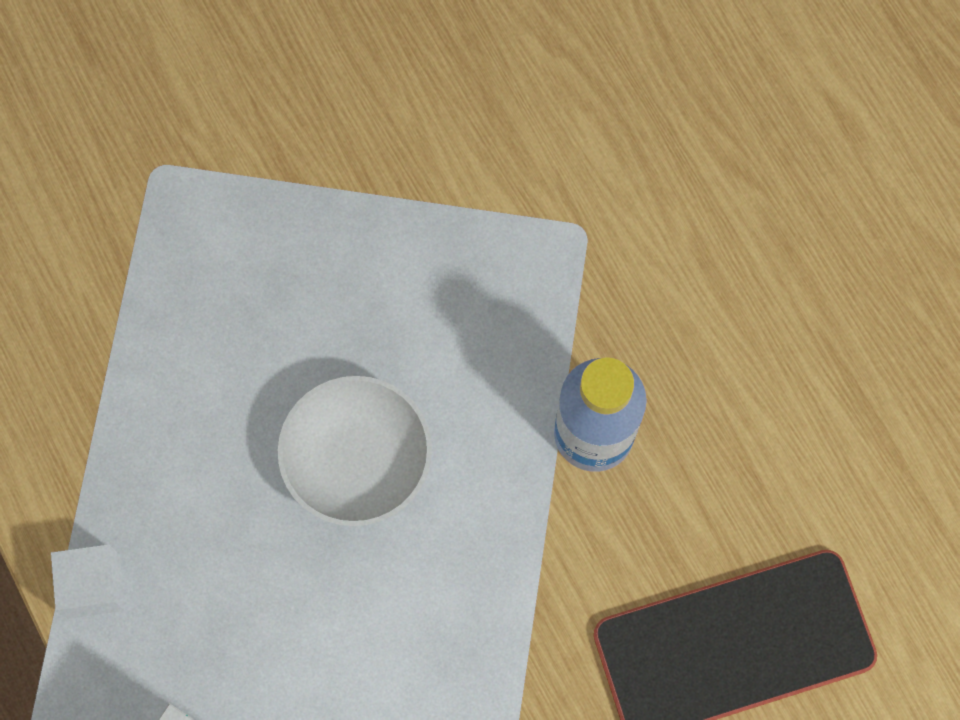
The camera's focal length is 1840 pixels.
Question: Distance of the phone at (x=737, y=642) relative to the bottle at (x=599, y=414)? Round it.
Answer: roughly 17 centimetres

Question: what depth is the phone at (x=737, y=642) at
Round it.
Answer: Somewhere near 111 centimetres.

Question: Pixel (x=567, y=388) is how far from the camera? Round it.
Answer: Its depth is about 107 centimetres.

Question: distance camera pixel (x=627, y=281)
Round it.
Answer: Somewhere near 118 centimetres.

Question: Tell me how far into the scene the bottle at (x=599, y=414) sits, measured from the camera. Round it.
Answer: Maybe 105 centimetres.

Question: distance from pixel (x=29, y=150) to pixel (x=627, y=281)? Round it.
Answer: Roughly 40 centimetres in a straight line.

